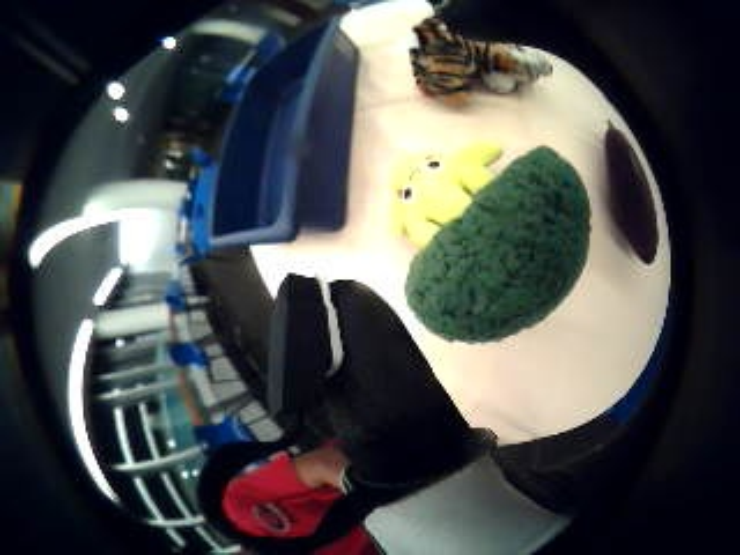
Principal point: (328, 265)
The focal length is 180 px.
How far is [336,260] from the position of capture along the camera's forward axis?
0.771 feet

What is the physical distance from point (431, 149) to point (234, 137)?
1.082 feet

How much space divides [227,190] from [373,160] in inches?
9.78

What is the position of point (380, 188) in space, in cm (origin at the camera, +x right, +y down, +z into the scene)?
(5.7, -8.8, 18.8)

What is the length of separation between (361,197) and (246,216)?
21.5 centimetres

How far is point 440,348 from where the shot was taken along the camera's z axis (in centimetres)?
15.6

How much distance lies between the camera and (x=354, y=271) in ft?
0.715

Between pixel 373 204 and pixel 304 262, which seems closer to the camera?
pixel 373 204

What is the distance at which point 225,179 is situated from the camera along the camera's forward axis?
0.272m

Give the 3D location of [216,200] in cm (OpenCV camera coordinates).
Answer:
(-19.6, -11.5, 26.8)

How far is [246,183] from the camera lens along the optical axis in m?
0.297

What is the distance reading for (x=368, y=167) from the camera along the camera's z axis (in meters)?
0.195

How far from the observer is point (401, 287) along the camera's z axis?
0.594 ft

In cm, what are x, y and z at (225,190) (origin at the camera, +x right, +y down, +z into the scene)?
(-18.4, -13.4, 27.5)

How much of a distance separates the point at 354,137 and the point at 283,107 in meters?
0.235

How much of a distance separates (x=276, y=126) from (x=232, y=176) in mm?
150

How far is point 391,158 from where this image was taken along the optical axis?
175 mm

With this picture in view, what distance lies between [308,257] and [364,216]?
106 mm

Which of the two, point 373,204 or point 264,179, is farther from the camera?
point 264,179

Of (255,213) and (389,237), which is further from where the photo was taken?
(255,213)

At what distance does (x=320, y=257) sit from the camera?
0.253 metres
